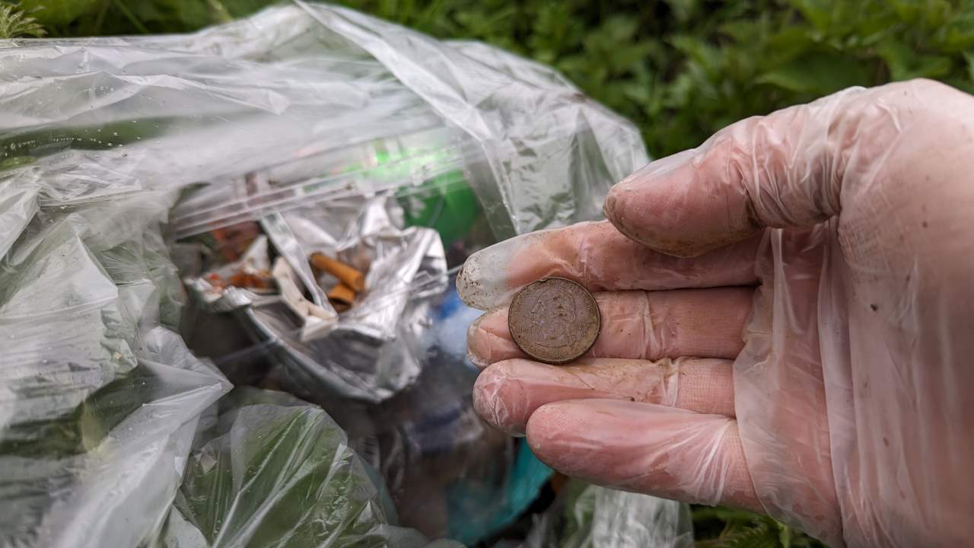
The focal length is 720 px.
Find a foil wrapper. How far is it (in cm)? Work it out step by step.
Location: (309, 315)
Opposite edges: (200, 305), (441, 291)
Size in pixels = √((441 - 200)² + (305 - 291)²) = 241 px
Physical size ≈ 7.7 cm
Depth = focal length · physical size / size in pixels = 720 · 7.7 / 241 = 23.0 cm
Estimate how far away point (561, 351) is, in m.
0.200
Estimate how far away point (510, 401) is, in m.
0.192
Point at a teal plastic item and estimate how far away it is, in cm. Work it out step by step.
Location: (504, 512)
Opposite edges: (449, 536), (545, 464)
Size in pixels = √((545 - 449)² + (536 - 464)²) = 120 px
Physical size ≈ 3.9 cm
Depth = focal length · physical size / size in pixels = 720 · 3.9 / 120 = 23.4 cm
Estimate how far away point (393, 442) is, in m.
0.228
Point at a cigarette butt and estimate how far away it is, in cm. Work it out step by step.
Location: (339, 271)
Opposite edges: (310, 255), (364, 286)
Size in pixels = √((364 - 310)² + (286 - 255)²) = 62 px
Physical size ≈ 2.0 cm
Depth = focal length · physical size / size in pixels = 720 · 2.0 / 62 = 23.2 cm
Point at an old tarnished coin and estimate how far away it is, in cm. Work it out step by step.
Location: (554, 320)
Opposite edges: (507, 315), (601, 326)
Size in pixels = √((601 - 507)² + (326 - 315)²) = 95 px
Physical size ≈ 2.6 cm
Depth = focal length · physical size / size in pixels = 720 · 2.6 / 95 = 19.7 cm
